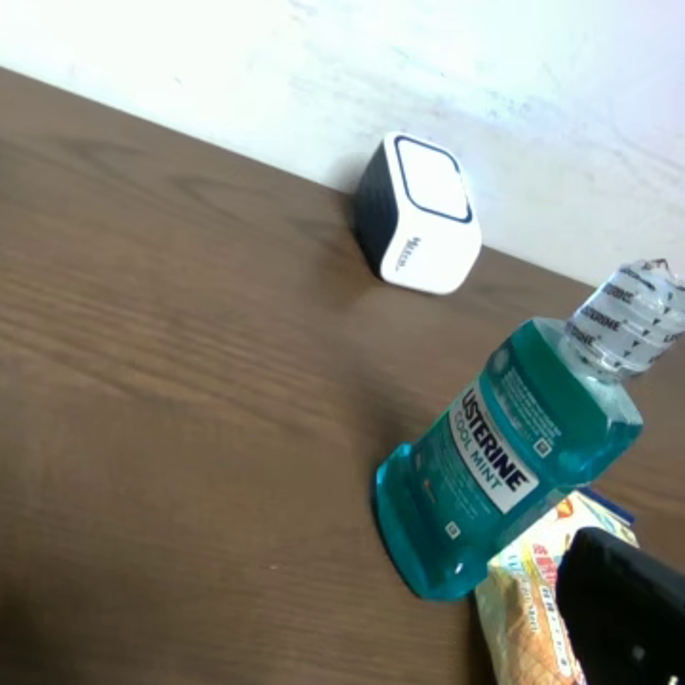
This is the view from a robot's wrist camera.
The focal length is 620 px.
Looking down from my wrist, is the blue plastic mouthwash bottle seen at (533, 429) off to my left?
No.
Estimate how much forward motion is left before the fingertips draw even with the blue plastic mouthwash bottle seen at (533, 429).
Something like 13.4 cm.
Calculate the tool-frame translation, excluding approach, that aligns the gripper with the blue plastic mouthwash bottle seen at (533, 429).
You'd move 10.8 cm right and 6.5 cm down.
